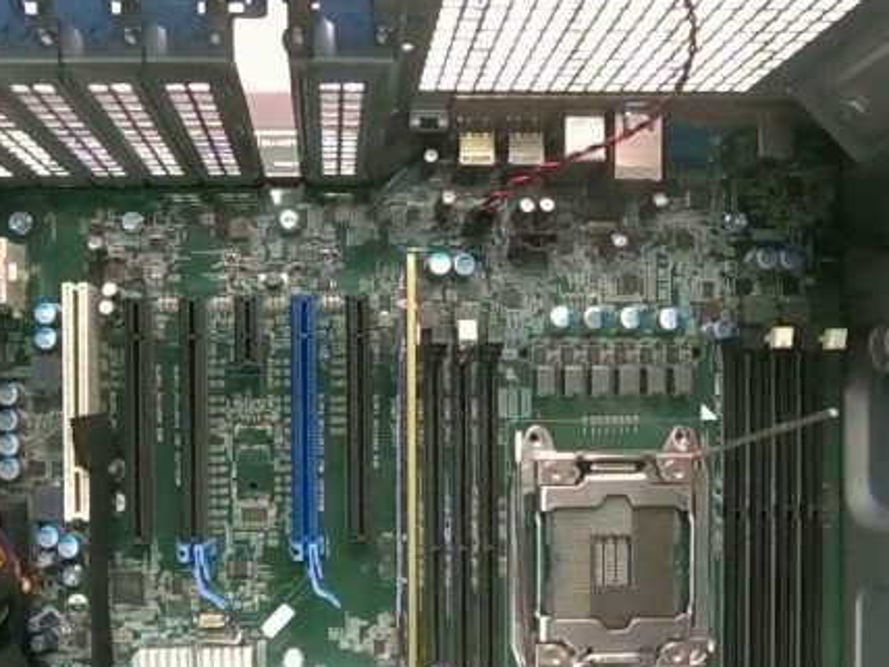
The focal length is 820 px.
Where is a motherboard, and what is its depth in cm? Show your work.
Pixel: (628, 587)
Endpoints: (2, 489), (839, 465)
Size in pixels = sqrt((839 - 2)**2 + (489 - 465)**2) = 837 px
Real size ~ 32.0 cm
Depth = focal length * real size / size in pixels = 820 * 32.0 / 837 = 31.4 cm
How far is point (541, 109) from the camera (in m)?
0.28
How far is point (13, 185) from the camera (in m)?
0.30
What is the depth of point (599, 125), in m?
0.28
